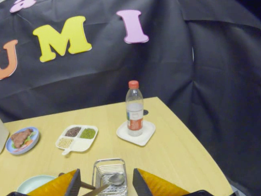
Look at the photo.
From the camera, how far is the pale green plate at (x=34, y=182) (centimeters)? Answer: 21.9 cm
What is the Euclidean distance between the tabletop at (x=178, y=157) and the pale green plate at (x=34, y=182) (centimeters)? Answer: 46.3 cm
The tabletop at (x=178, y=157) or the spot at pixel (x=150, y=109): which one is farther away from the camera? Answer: The spot at pixel (x=150, y=109)
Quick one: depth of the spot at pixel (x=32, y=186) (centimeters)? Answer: 20.5 cm
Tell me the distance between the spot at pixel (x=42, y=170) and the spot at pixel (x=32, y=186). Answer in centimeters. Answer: 8.4 cm
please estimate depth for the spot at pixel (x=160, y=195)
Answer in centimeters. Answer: 7.3 cm
